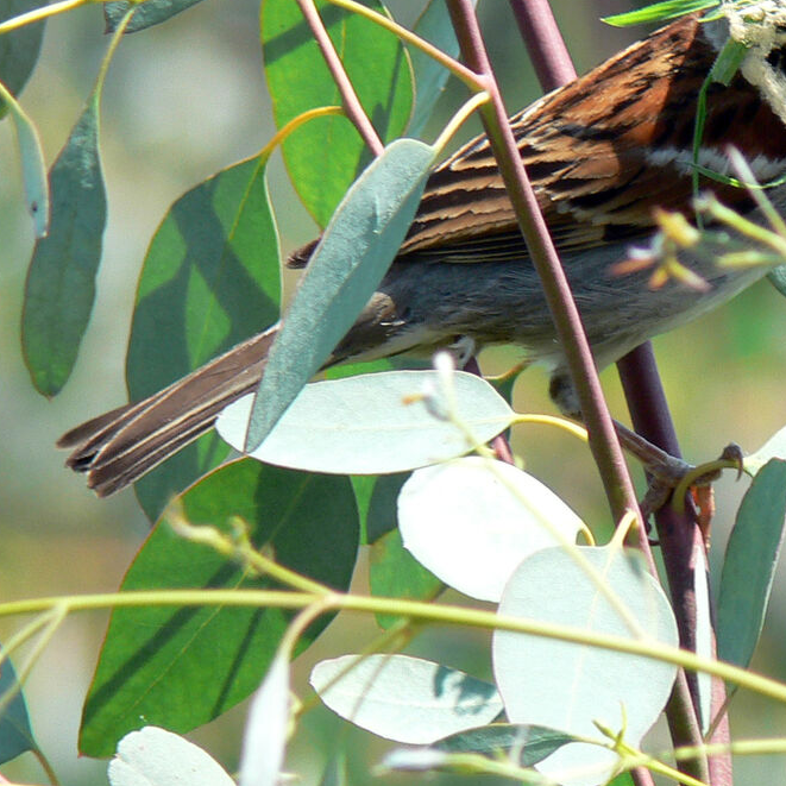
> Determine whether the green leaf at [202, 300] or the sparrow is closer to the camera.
The green leaf
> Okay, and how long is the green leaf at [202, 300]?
5.0 cm
